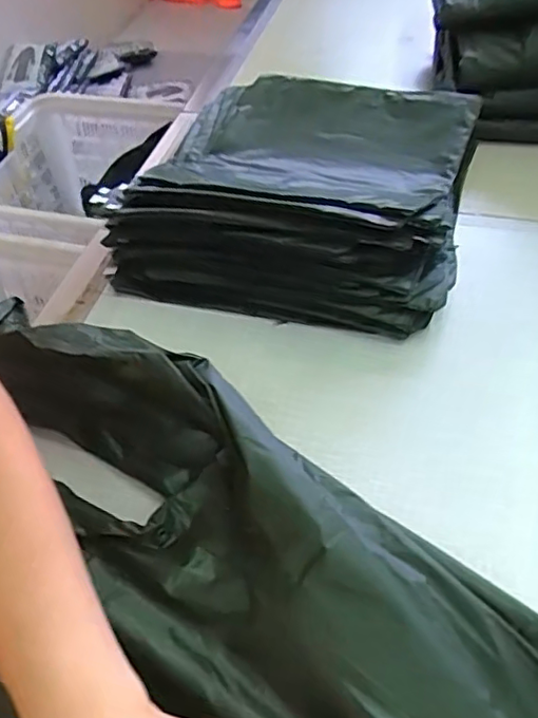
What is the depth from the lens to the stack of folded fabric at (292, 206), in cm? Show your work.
Opposite edges: (109, 211), (457, 261)
True size parallel to the image plane ≈ 37.1 cm
Apparent size = √((457 - 109)² + (261 - 211)²) = 352 px
Focal length ≈ 630 px
Distance = focal length × true size / apparent size = 630 × 37.1 / 352 = 66.4 cm
